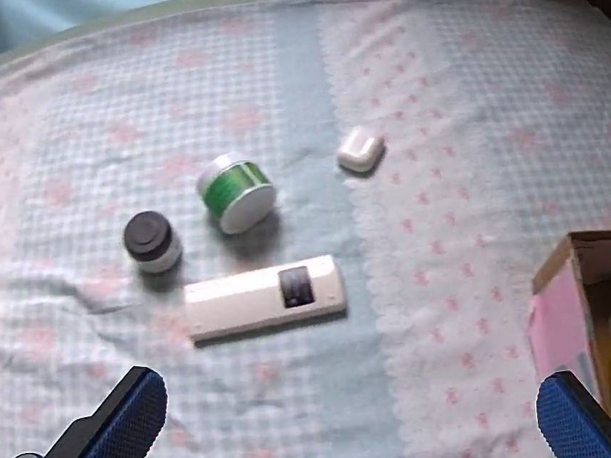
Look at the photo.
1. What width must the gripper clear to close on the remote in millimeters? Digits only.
59
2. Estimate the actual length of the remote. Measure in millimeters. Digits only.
157
